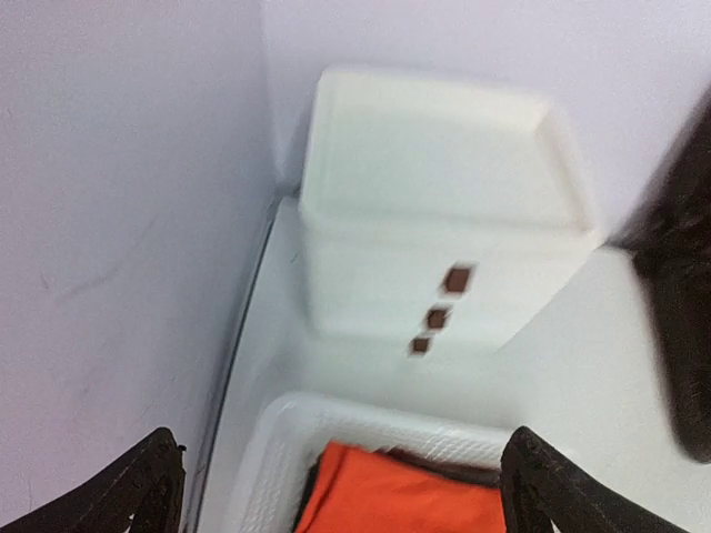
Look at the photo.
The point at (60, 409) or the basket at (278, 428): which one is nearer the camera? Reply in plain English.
The closer one is the point at (60, 409).
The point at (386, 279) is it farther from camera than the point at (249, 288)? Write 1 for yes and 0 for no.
0
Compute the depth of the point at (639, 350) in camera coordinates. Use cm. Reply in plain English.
I'd estimate 52.4 centimeters.
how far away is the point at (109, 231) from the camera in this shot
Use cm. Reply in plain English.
Estimated at 23.1 centimeters.
